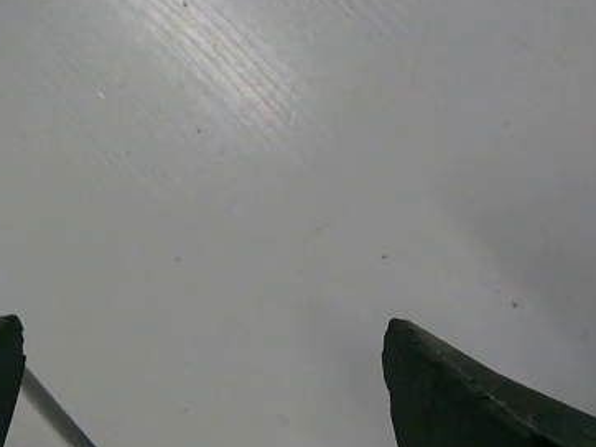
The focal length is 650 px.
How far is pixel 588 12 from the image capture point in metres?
0.254

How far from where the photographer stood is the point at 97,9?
314 millimetres

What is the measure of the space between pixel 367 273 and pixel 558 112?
103 mm

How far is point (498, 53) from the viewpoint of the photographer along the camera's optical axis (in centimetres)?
26.7

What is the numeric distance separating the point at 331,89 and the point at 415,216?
0.067m

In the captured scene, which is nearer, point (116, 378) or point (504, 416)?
point (504, 416)

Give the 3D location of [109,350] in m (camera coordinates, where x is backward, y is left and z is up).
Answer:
(-0.363, 0.109, -0.074)

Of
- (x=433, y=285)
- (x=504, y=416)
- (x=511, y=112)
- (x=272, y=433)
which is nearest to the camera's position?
(x=504, y=416)

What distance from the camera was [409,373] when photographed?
0.422 ft

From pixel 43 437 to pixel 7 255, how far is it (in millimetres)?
121

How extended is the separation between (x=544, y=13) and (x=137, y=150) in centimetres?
19.2

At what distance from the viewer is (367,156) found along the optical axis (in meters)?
0.292

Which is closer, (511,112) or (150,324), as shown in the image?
(511,112)

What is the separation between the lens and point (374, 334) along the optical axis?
0.310m

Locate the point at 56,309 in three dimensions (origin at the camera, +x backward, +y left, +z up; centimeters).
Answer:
(-36.8, 14.3, -5.1)

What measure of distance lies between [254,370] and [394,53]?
0.171m

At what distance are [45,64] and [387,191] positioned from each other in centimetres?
18.9

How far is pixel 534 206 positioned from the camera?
276 millimetres

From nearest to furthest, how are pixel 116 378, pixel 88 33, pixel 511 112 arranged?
pixel 511 112 → pixel 88 33 → pixel 116 378

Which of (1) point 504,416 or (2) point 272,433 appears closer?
(1) point 504,416

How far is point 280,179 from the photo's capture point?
0.306m

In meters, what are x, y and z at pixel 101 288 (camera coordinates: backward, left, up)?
(-0.354, 0.111, -0.037)

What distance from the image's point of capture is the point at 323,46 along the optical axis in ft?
0.938
